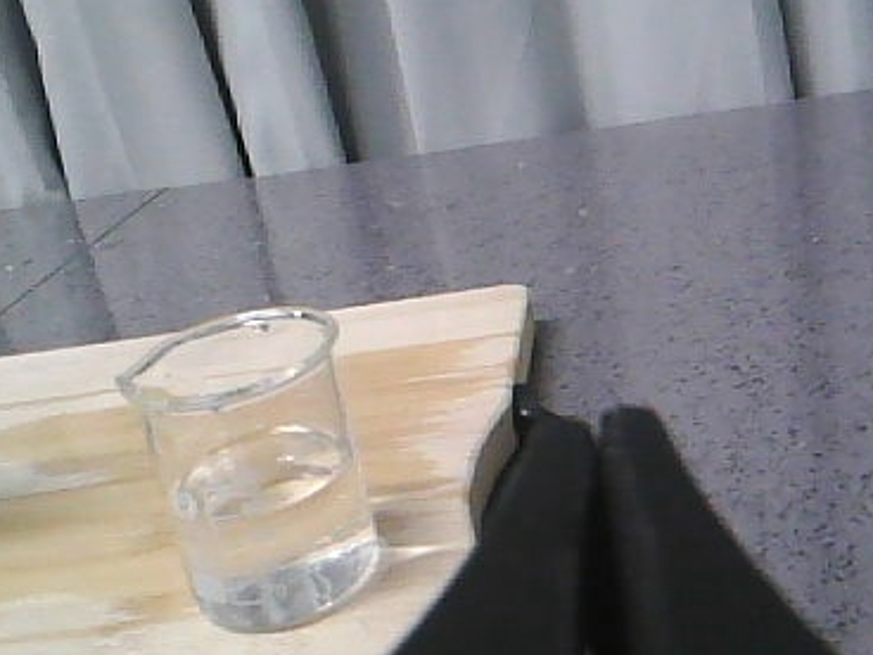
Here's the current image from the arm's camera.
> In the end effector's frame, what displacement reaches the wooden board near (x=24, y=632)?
left: 0.138 m, then down: 0.128 m, then forward: 0.128 m
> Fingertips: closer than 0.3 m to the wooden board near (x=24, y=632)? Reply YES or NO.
YES
